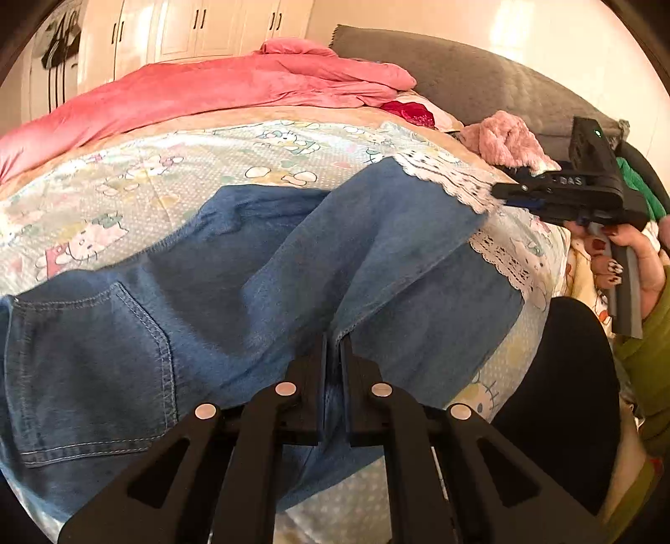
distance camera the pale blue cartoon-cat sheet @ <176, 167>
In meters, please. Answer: 0.28 m
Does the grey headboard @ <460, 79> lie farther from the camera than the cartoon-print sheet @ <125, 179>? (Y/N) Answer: Y
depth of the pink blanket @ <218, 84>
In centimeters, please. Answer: 52 cm
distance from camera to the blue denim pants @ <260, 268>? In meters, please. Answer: 0.17 m
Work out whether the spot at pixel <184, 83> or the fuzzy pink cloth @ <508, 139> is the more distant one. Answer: The fuzzy pink cloth @ <508, 139>
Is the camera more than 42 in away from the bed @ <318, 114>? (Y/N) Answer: N
